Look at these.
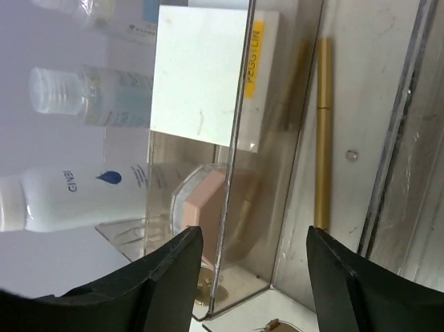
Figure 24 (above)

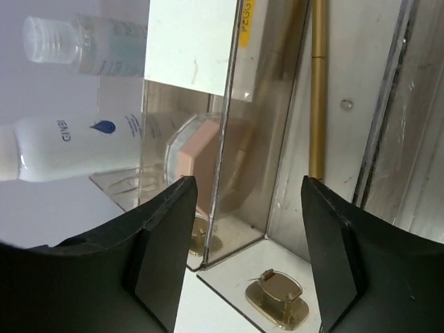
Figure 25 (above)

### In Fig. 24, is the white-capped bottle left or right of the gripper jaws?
Left.

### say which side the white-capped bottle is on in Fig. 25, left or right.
Left.

